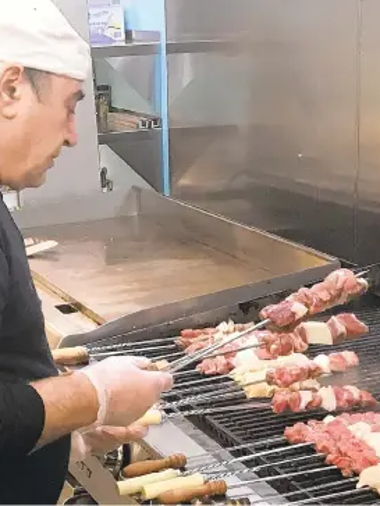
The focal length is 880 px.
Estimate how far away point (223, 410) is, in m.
1.955
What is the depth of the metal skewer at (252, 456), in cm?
169.7
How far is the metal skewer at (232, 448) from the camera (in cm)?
176.3
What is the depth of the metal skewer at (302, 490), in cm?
160.4
